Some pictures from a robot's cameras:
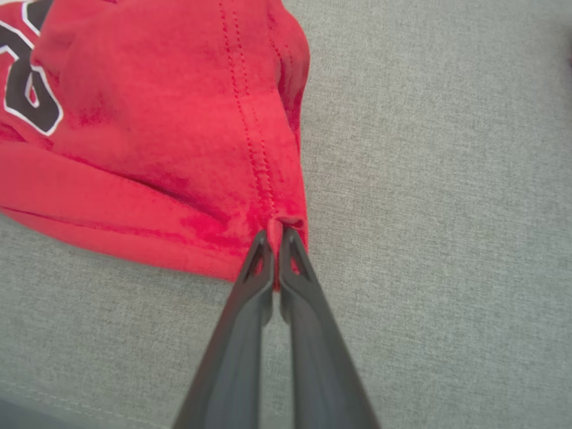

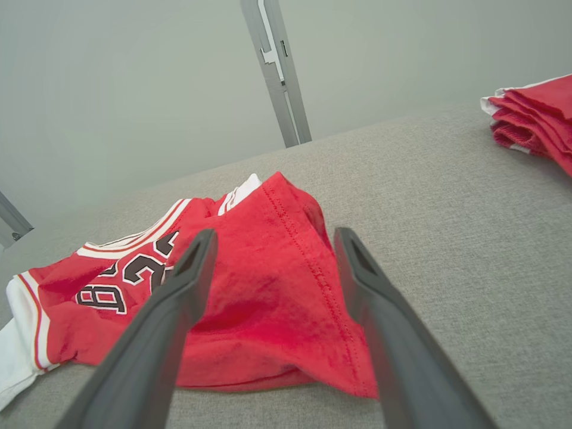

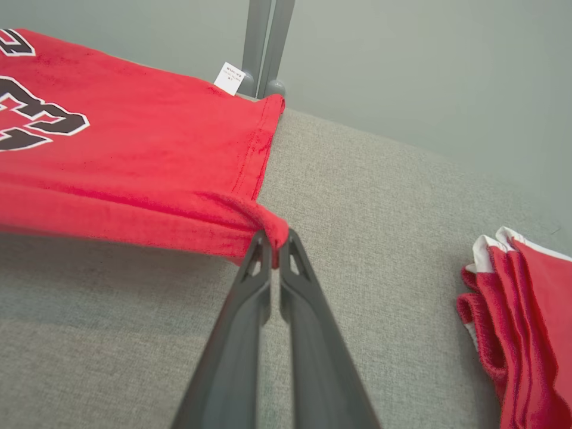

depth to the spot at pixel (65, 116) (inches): 8.1
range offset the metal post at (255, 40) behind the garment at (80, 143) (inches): 14.1
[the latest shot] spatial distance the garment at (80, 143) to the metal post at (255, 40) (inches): 18.2
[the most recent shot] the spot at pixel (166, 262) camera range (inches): 7.4
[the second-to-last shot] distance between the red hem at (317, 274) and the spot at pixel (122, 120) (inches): 32.1
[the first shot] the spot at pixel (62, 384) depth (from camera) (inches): 5.7
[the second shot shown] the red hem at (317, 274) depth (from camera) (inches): 7.5
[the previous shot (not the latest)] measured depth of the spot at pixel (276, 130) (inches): 31.4
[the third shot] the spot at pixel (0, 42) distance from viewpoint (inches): 7.9
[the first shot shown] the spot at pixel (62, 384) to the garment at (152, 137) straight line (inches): 5.6
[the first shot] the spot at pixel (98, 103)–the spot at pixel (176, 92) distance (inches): 1.5
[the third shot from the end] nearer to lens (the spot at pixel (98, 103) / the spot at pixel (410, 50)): spot at pixel (98, 103)
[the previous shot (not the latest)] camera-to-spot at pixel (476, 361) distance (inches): 6.9
